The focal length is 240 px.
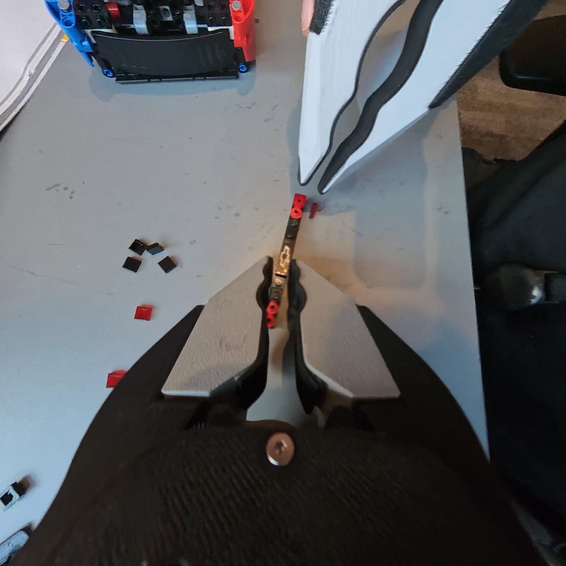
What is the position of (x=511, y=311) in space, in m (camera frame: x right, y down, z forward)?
(0.148, 0.019, 0.155)

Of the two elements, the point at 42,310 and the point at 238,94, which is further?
the point at 238,94

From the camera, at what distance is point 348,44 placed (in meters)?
0.095

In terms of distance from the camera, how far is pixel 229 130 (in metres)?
0.173

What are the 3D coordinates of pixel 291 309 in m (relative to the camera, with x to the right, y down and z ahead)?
(0.005, 0.016, 0.149)

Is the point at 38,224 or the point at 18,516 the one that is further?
the point at 38,224

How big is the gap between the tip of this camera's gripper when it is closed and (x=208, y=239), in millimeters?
51

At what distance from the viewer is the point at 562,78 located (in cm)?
23.3

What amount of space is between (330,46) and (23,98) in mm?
214

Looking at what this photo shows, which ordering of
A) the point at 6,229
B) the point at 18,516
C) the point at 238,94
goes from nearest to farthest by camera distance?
the point at 18,516, the point at 6,229, the point at 238,94

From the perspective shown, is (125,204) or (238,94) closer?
(125,204)

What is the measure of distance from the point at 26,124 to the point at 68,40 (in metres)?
0.076

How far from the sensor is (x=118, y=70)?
16.9 cm

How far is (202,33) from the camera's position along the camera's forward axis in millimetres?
151

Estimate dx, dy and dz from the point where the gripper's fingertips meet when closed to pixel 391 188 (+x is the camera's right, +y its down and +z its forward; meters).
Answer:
(0.079, -0.054, 0.020)

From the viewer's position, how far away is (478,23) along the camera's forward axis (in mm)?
92

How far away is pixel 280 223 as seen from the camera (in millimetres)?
161

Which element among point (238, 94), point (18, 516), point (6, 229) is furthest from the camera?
point (238, 94)

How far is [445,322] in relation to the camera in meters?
0.155

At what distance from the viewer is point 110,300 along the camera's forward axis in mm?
143

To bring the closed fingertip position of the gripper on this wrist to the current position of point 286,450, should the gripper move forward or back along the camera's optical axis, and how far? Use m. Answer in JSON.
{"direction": "back", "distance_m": 0.100}

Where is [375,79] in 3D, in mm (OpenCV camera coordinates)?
(75, -163, 191)

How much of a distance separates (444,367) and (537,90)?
0.317 metres

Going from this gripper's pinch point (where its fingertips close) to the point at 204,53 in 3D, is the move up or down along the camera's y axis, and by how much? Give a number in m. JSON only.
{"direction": "up", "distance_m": 0.140}

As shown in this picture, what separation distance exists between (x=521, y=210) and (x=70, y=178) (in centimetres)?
30.7

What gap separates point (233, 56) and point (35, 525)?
29.8cm

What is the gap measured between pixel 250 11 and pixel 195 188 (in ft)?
0.361
